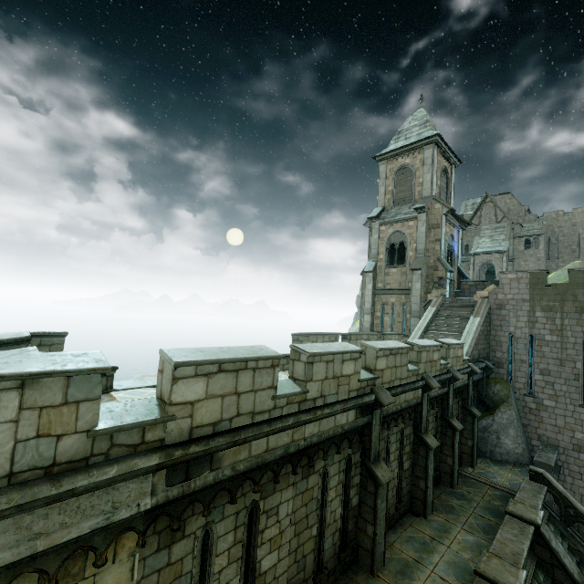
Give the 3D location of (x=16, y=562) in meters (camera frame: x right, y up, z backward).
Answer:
(-3.16, -3.11, -3.35)

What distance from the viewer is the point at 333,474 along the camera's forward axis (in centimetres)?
750

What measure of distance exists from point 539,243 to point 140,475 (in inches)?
2197

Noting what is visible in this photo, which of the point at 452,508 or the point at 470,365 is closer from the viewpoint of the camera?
the point at 452,508

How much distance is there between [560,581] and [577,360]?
36.8 ft

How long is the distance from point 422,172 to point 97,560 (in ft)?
91.1

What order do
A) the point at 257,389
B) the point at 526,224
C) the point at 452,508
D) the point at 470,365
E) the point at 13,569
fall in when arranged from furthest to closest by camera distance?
the point at 526,224 > the point at 470,365 > the point at 452,508 > the point at 257,389 > the point at 13,569

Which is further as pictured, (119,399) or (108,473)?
(119,399)

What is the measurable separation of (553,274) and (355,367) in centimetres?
4155

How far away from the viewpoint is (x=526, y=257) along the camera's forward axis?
1736 inches

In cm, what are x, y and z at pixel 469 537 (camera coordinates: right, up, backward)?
(577, -796, -949)

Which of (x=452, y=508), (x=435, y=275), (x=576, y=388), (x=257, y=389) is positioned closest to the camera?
(x=257, y=389)

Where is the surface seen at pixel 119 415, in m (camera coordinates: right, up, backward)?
(-2.45, -1.75, -4.13)

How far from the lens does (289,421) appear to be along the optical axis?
19.4 feet

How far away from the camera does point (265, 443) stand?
5656 mm

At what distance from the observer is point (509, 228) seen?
45.1 m

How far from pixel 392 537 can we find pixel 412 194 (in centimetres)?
2327

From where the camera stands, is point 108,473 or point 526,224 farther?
point 526,224

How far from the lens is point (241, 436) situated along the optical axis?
16.7 feet

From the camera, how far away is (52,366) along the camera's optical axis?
3.51m

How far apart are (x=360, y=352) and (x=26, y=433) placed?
6.75 metres

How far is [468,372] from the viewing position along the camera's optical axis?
14.5 m

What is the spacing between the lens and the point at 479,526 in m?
10.0
